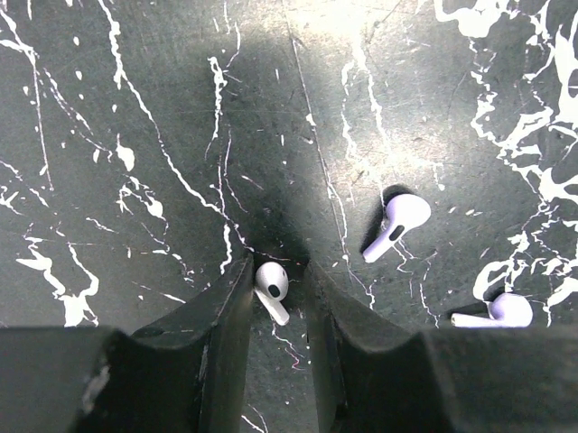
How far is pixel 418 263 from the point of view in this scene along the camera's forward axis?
153 mm

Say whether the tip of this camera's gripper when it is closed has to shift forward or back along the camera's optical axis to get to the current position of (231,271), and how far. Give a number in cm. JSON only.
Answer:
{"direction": "back", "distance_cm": 2.7}

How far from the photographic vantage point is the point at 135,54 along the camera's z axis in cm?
11.8

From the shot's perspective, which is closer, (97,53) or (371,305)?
(97,53)

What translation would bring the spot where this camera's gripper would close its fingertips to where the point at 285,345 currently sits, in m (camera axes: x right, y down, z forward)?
(0.003, 0.041, 0.019)

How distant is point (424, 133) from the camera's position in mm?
132

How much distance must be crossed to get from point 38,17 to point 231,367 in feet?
0.41

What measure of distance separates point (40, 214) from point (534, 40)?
193 millimetres

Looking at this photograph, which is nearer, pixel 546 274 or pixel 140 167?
pixel 140 167

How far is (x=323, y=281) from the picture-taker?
0.361 ft

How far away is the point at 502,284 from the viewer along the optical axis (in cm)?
15.9

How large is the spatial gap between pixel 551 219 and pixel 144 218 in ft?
0.55

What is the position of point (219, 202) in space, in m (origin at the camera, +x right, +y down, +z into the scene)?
(-0.025, -0.006, 0.139)

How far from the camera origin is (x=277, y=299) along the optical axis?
0.15m

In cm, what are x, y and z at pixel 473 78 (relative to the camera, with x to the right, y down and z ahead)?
(6.8, -5.0, 12.5)

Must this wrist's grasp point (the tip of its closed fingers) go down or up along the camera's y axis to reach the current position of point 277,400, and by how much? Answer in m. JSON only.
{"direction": "down", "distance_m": 0.074}

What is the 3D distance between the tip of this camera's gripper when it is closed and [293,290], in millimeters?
16

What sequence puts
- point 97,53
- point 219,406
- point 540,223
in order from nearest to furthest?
point 219,406 → point 97,53 → point 540,223

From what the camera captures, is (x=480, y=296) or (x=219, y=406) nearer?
(x=219, y=406)

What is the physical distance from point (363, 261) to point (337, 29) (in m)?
0.09

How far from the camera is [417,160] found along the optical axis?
0.14 meters

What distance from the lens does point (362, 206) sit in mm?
142

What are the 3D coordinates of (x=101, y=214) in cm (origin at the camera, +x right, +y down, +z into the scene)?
(-7.1, -0.2, 13.9)

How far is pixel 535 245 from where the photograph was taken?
0.498ft

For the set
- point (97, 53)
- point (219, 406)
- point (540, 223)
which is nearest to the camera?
point (219, 406)

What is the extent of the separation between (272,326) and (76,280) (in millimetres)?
88

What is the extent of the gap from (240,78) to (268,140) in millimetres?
23
